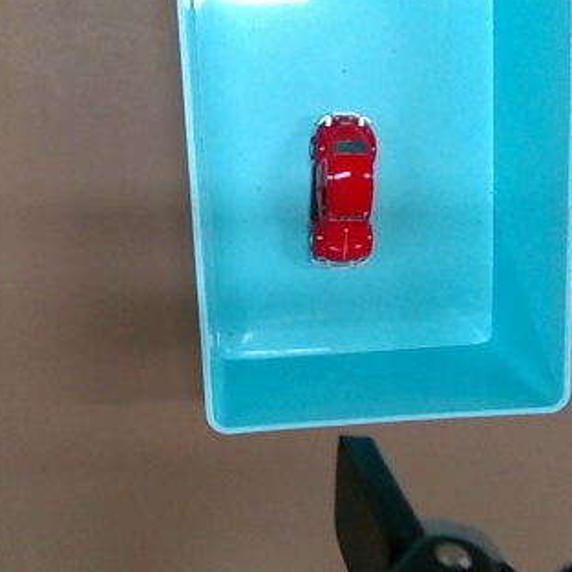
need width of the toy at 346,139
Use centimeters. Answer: around 4.3 cm
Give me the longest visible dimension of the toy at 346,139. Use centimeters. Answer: around 11.0 cm
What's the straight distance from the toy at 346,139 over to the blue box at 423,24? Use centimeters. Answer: around 10.7 cm
